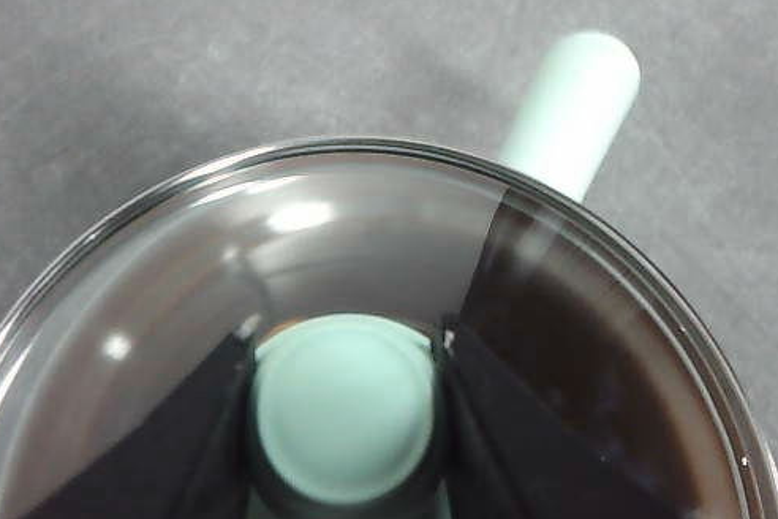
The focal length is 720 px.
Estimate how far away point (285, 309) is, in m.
0.166
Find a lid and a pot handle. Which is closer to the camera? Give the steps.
Lid: pixel (405, 233), depth: about 17.0 cm
Pot handle: pixel (577, 100), depth: about 22.4 cm
Compare the depths: 17.0 < 22.4
Closer to the camera: lid
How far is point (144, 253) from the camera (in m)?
0.160
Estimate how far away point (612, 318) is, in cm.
15.6
